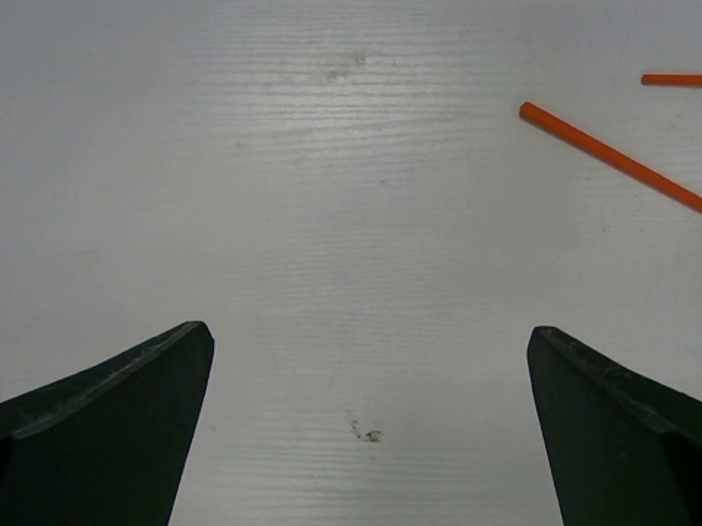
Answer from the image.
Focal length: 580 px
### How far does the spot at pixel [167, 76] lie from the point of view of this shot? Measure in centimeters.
30.1 centimeters from the camera.

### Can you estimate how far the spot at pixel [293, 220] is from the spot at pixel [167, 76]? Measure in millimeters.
99 millimeters or so.

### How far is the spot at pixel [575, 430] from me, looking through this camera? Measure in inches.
Estimated at 4.4 inches.

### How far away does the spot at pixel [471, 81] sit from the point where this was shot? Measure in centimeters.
Somewhere near 28.2 centimeters.

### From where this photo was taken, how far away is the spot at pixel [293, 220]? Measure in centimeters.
About 29.5 centimeters from the camera.

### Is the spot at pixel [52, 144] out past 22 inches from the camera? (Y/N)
N

